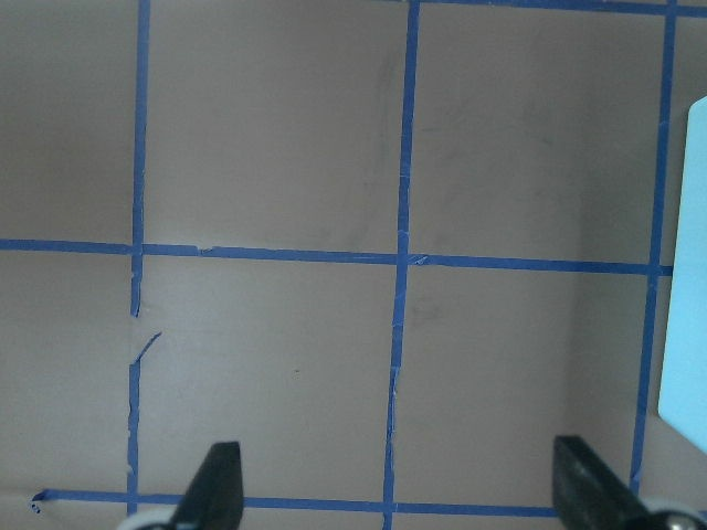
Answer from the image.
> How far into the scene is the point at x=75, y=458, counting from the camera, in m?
0.49m
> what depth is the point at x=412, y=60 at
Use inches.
18in
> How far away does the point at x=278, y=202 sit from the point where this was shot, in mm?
474mm
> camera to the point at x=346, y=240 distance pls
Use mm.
477mm
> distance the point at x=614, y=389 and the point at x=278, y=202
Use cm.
37cm
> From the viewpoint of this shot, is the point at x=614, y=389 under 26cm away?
no
